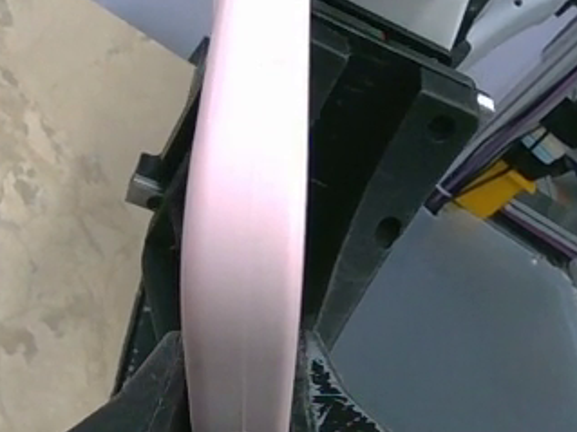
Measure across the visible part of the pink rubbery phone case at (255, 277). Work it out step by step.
True size ~ 1.2 cm
Endpoints: (182, 274), (301, 280)
Size in the image = sqrt((301 - 182)**2 + (280 - 274)**2) = 119 px
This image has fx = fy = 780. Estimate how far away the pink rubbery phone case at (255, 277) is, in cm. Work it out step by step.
Distance = focal length * true size / size in the image = 780 * 1.2 / 119 = 7.9 cm
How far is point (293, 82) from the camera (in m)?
0.09
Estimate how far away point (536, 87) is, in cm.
80.8
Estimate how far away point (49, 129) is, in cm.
58.2
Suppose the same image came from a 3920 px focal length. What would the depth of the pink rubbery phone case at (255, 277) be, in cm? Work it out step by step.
Distance = focal length * true size / size in the image = 3920 * 1.2 / 119 = 39.5 cm
